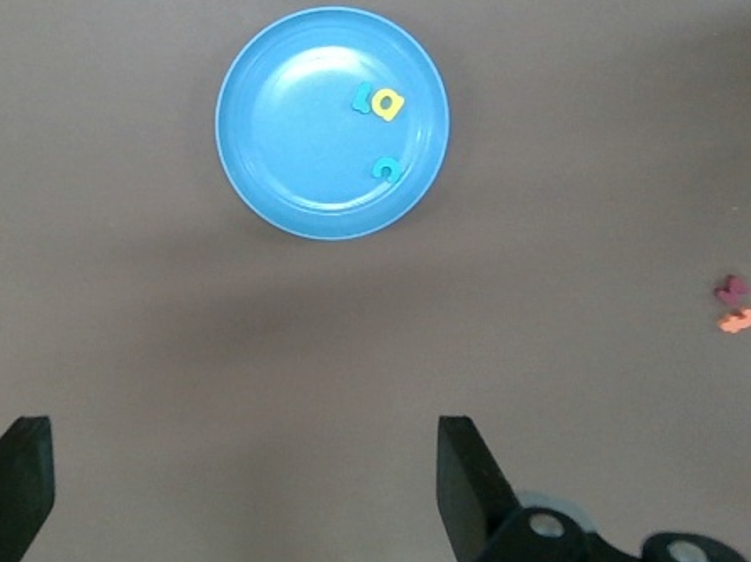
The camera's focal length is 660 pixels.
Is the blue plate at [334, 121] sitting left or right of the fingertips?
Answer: Hmm, right.
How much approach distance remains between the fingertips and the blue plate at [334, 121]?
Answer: Roughly 41.3 cm ahead of the tips.
